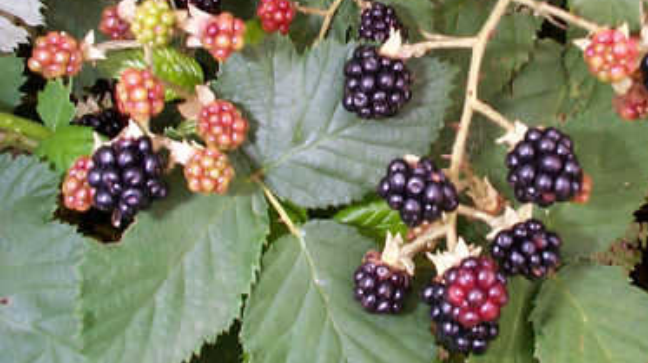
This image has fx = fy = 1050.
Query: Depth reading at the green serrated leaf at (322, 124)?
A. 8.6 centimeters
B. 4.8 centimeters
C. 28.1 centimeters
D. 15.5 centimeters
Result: C
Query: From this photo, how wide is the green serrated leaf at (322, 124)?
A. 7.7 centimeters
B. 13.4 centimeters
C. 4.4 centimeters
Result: C
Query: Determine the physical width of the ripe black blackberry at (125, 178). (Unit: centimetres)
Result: 1.9 centimeters
